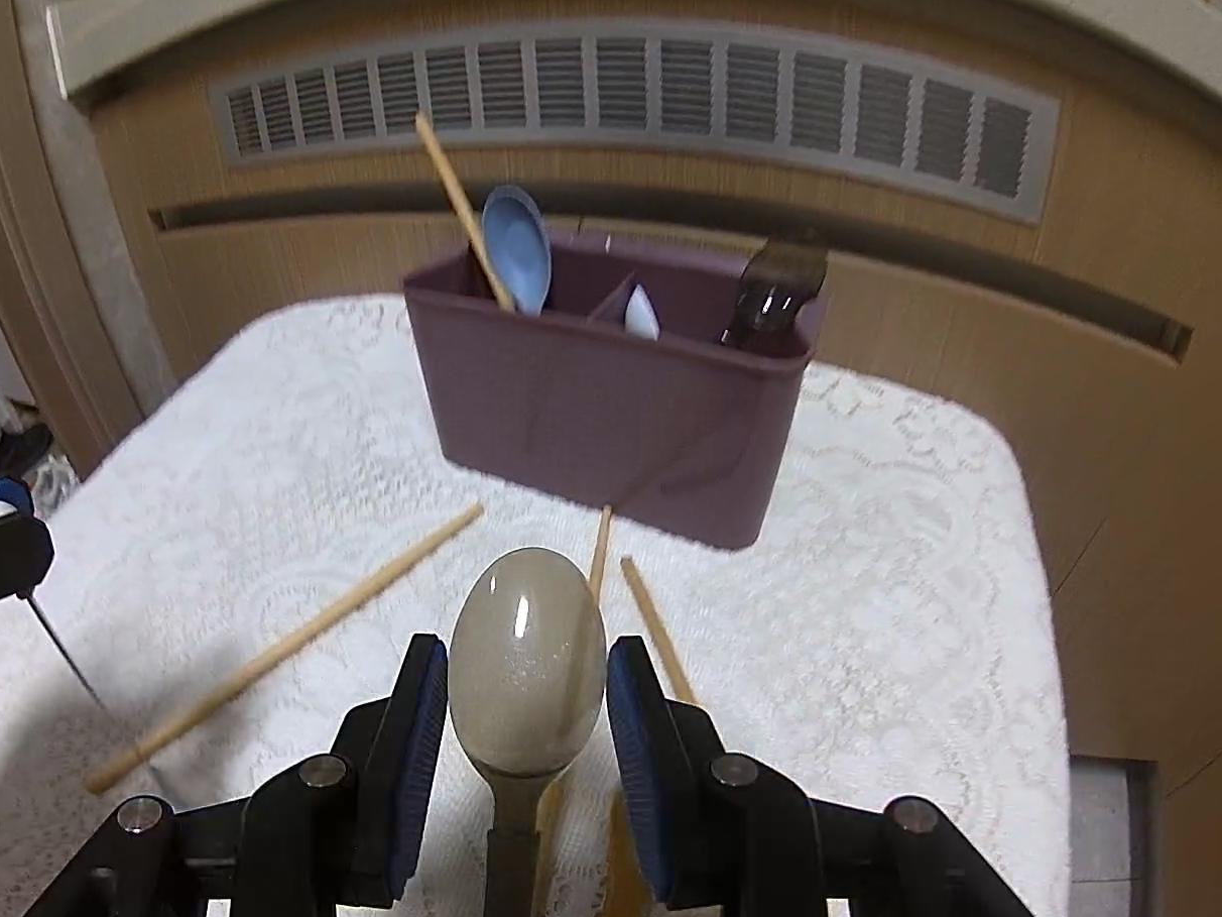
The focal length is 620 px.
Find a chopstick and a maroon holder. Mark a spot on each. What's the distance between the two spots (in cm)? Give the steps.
Chopstick: pixel (123, 764), depth ~ 21.2 cm
Maroon holder: pixel (671, 431), depth ~ 25.1 cm
Offset in the image plane ~ 27.8 cm
Depth offset = 25.1 - 21.2 = 3.9 cm
Total distance = sqrt(offset in the image plane**2 + depth offset**2) = sqrt(27.8**2 + 3.9**2) = 28.1 cm
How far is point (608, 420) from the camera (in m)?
0.26
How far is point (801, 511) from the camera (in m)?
0.29
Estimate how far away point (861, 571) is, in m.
0.26
